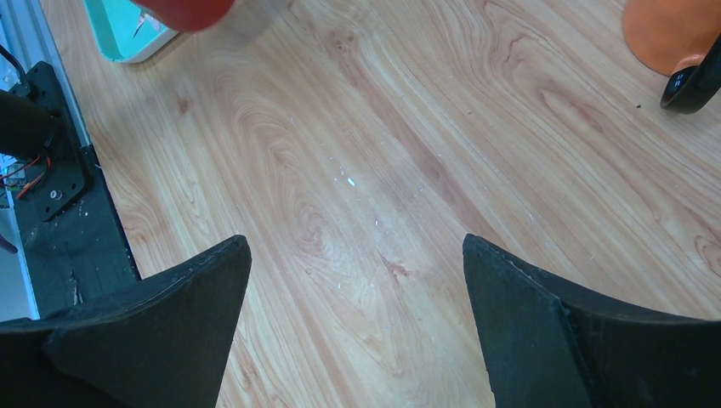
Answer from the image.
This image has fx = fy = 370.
Query: If I widen the canvas only on the side where the black handle at pixel 695,82 lies relative to the gripper, do I extend the right or left edge?
Result: right
Query: Does the orange mug at pixel 672,27 fall inside the left half of the frame?
Result: no
